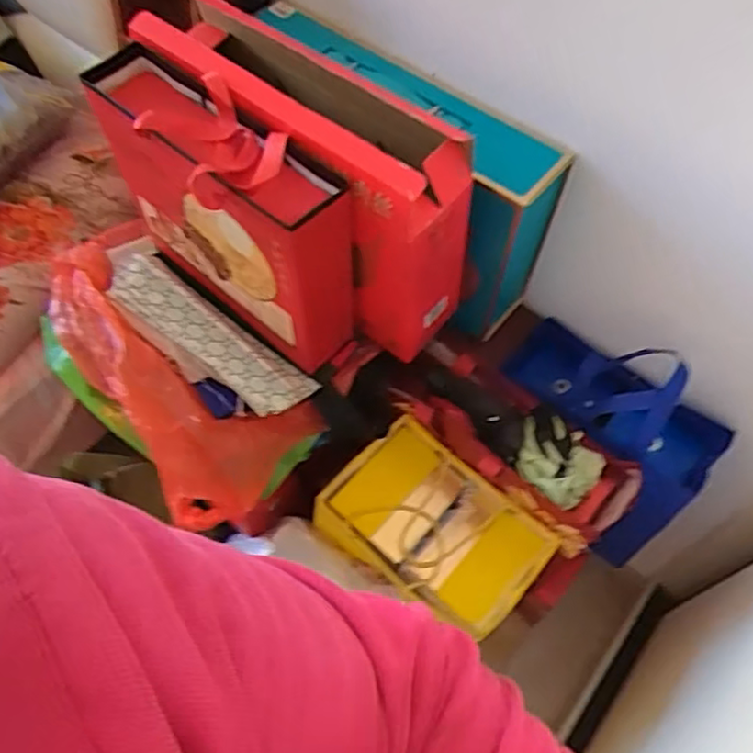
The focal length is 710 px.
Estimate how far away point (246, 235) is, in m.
0.820
